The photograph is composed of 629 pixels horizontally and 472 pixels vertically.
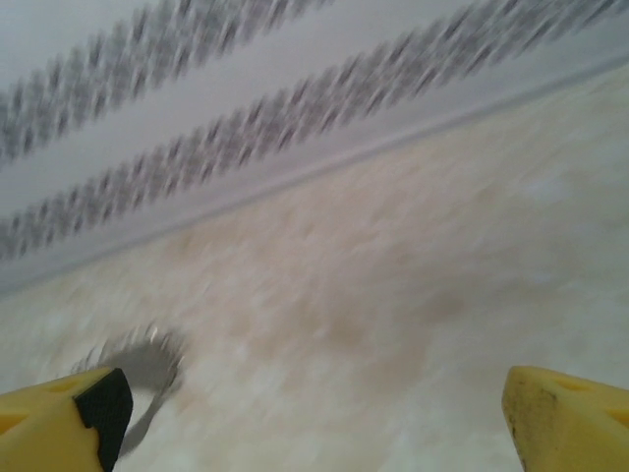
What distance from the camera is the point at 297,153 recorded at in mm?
503

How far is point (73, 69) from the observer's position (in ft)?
1.386

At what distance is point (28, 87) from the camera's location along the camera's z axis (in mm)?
436

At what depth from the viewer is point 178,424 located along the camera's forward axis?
339 millimetres

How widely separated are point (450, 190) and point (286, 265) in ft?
0.601

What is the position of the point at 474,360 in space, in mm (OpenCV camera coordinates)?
(112, 84, 269)

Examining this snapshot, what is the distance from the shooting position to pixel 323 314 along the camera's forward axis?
0.349 m

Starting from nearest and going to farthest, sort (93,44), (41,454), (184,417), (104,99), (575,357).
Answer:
1. (41,454)
2. (575,357)
3. (184,417)
4. (93,44)
5. (104,99)

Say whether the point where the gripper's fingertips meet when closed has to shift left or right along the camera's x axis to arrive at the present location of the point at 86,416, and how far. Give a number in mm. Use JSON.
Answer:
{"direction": "left", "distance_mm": 47}

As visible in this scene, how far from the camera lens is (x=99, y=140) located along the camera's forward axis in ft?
1.593

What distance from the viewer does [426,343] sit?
292mm

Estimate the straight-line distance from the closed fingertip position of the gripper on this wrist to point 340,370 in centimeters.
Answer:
22.6

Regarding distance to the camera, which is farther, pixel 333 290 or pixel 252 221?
pixel 252 221

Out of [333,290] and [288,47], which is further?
[288,47]

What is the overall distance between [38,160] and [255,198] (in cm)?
28.9

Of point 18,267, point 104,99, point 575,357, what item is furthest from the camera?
point 18,267

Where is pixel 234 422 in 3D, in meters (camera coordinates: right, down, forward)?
(-0.066, 0.150, 0.317)

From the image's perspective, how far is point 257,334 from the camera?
1.199ft

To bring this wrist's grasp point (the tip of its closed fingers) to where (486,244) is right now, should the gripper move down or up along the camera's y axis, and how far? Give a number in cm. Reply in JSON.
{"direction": "up", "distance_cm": 3.2}

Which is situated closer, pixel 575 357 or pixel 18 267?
pixel 575 357

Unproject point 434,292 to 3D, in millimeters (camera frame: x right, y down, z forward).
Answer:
(98, 43, 316)

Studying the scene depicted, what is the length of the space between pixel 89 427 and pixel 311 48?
41.5cm

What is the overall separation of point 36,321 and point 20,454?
613mm

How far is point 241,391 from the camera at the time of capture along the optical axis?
333mm

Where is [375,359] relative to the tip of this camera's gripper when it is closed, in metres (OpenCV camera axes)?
(0.047, 0.057, 0.207)

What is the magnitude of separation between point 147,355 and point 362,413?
250 mm

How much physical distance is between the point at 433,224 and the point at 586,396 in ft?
0.978
